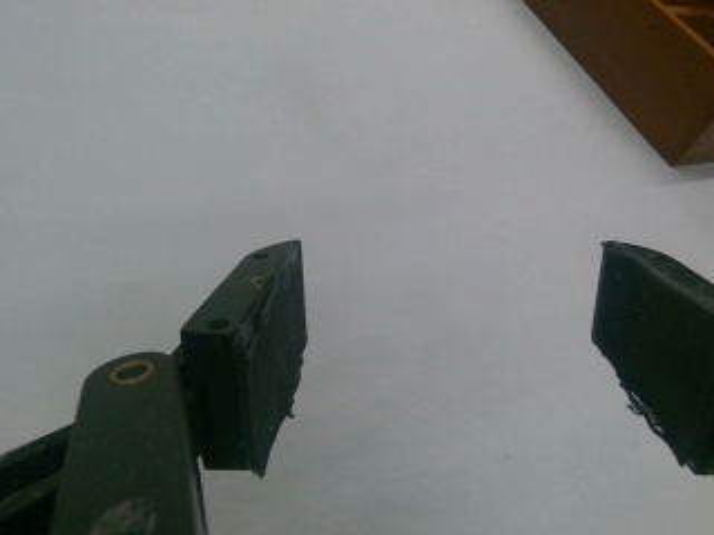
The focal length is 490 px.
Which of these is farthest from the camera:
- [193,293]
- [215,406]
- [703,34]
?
[703,34]

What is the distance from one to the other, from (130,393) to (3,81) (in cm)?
19.8

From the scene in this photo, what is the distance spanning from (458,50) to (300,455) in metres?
0.24

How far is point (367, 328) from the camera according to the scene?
16.3 centimetres

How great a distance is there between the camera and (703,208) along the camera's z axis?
23.0 centimetres

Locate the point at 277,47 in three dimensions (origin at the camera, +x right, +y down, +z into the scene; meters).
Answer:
(-0.039, -0.111, 0.249)

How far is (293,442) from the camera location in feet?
0.46

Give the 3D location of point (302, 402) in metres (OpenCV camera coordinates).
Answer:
(-0.016, 0.040, 0.146)

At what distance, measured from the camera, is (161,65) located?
226 millimetres

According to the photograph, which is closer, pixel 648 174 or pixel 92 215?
pixel 92 215

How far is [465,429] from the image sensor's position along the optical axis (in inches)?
5.80

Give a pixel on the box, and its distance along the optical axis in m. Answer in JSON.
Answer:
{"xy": [710, 76], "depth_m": 0.215}

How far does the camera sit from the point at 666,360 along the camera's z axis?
77 mm

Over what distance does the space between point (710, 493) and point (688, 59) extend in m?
0.20

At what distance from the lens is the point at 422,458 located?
0.14 metres

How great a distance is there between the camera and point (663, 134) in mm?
244

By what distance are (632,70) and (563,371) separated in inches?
7.50

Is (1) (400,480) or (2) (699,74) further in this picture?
(2) (699,74)
